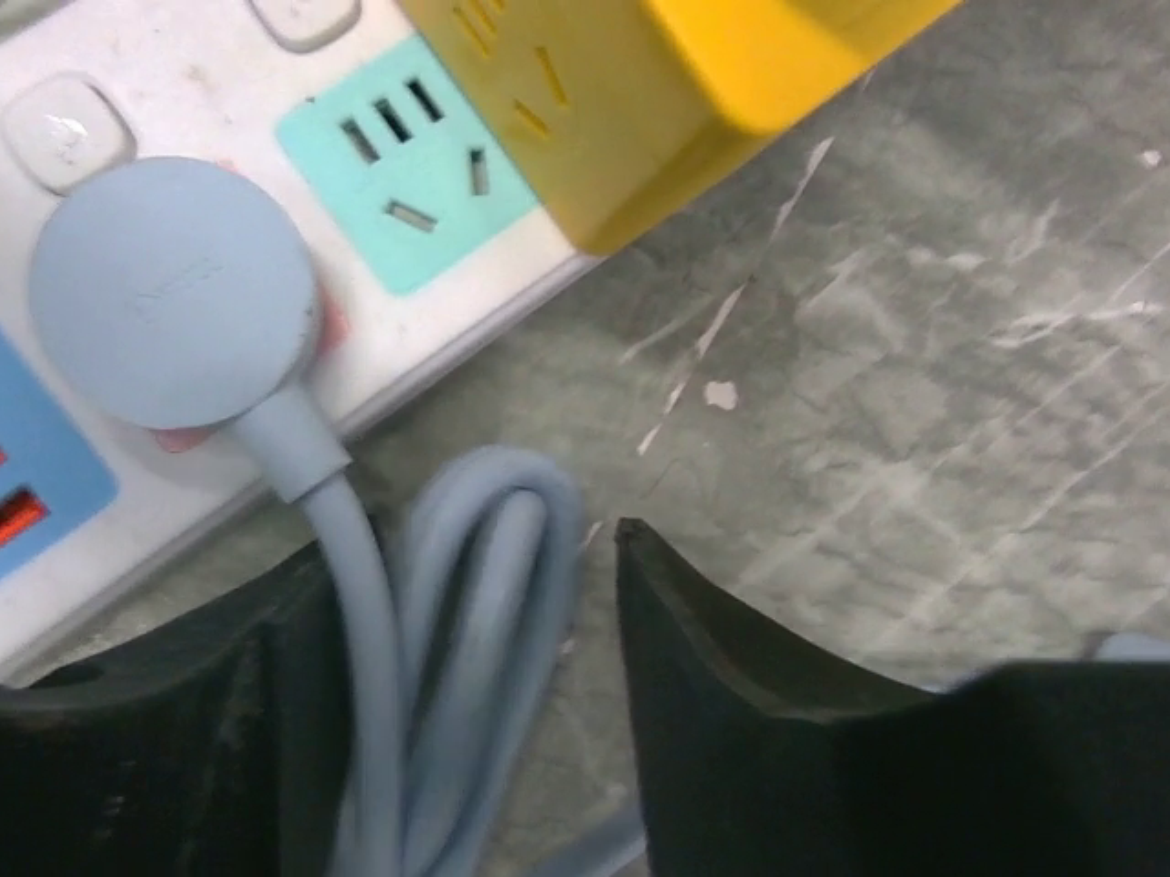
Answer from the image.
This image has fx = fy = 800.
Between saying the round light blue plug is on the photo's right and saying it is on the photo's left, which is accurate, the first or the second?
The second.
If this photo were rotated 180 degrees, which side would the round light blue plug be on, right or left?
Right.
